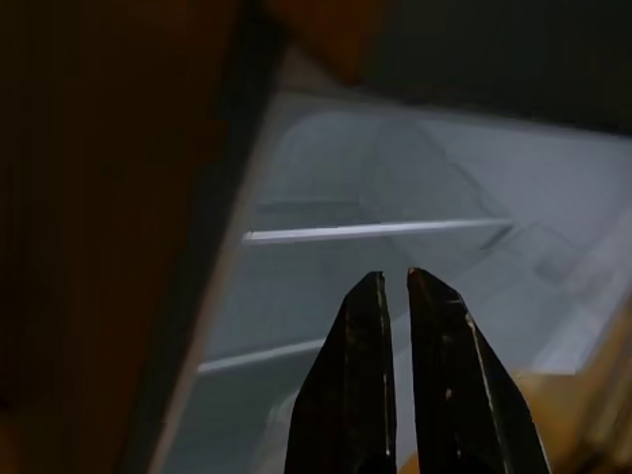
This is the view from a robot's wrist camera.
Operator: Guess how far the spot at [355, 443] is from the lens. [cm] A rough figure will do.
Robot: around 7 cm
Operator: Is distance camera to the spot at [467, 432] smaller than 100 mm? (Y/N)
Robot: Y
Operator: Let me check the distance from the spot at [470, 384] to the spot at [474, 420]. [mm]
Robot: around 6 mm
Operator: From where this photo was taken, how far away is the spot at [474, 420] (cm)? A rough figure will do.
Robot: around 7 cm
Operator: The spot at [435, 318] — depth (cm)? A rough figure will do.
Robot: around 9 cm
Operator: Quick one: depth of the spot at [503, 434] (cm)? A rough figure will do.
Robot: around 7 cm
